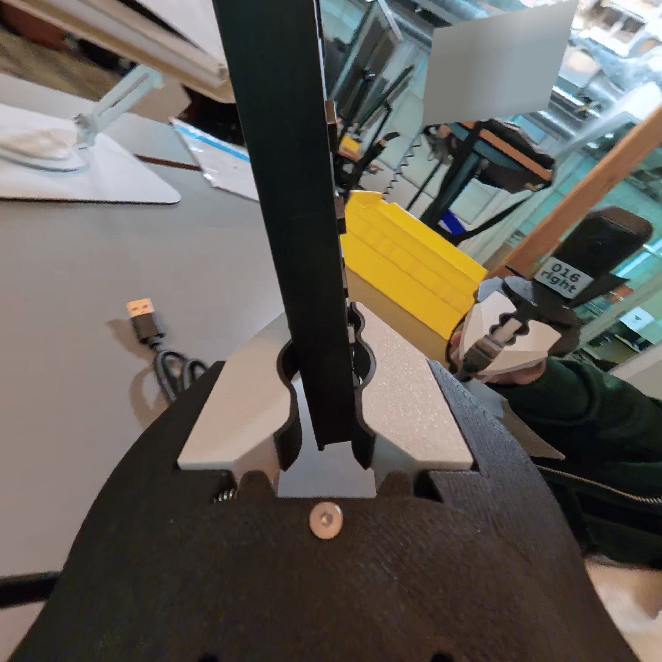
Input: Which one's further back, the surface at (156, 220) or the surface at (544, 206)?
Output: The surface at (544, 206)
Input: The surface at (388, 245) nearer to the lens than the surface at (21, 612)?
Output: No
Input: What depth does the camera see the surface at (41, 578) at? Use centimeters.
Output: 9.7 centimeters
Input: Check if the surface at (643, 415) is closer to camera than the surface at (64, 304).
Output: No
Input: what is distance between the surface at (21, 612) and the surface at (64, 304)
Use centimeters.
Output: 15.0 centimeters
Input: dist the surface at (388, 245) to the surface at (643, 415)? Use centimeters.
Output: 36.8 centimeters
